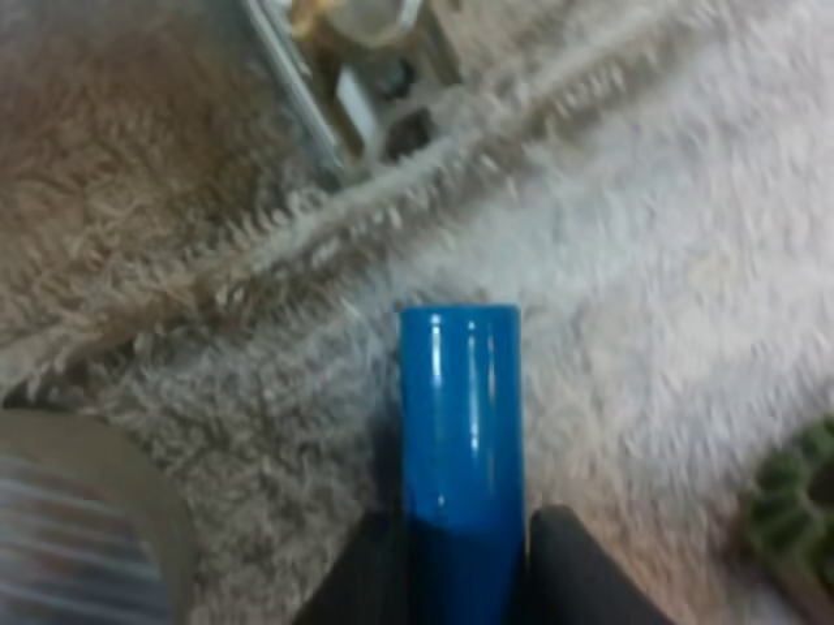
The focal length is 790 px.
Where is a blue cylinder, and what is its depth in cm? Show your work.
Position in the image: (459, 350)
Edges: (404, 467), (523, 463)
Size in pixels = sqrt((523 - 404)^2 + (467 - 463)^2) = 119 px
Real size ≈ 1.5 cm
Depth = focal length * real size / size in pixels = 790 * 1.5 / 119 = 10.0 cm
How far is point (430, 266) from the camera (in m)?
0.127
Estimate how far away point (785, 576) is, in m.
0.125
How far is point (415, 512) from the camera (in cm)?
9.7
